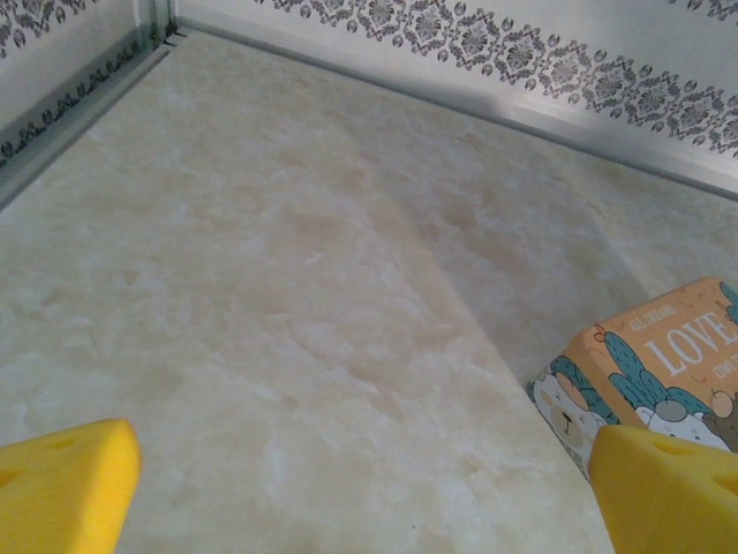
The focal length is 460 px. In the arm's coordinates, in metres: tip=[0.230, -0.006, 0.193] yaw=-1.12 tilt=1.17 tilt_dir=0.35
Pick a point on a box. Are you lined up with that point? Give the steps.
Box: pixel (657, 369)
Where the gripper would land if lowered straight down: below the picture
Gap right in the picture ≈ 0.215 m
Gap up in the picture ≈ 0.107 m
Picture right, in the arm's axes = (cos(yaw), sin(yaw)) = (cos(-1.12), sin(-1.12)) = (0.436, -0.900)
Picture up, in the arm's axes = (-sin(yaw), cos(yaw)) = (0.900, 0.436)
Move = gap right · picture right + gap up · picture up = 0.215 · (0.436, -0.900) + 0.107 · (0.900, 0.436) = (0.190, -0.147) m
New position = tip + move = (0.230, -0.006) + (0.190, -0.147) = (0.420, -0.153) m
Length of the move = √(0.190² + (-0.147)²) = 0.240 m
Lined up (within 0.02 m)? 0.240 ≥ 0.02, so no
